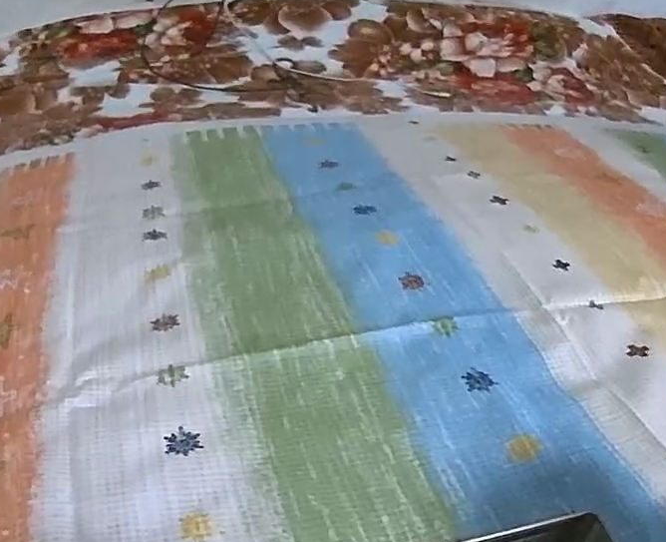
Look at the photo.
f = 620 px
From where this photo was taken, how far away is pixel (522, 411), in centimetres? 36.2 cm.
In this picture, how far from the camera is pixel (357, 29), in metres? 1.015 m.
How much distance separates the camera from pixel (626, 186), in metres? 0.685 m.
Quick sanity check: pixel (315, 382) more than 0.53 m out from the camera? No.
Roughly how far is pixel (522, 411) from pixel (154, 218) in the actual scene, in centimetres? 36.6 cm.
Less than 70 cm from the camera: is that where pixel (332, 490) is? Yes.
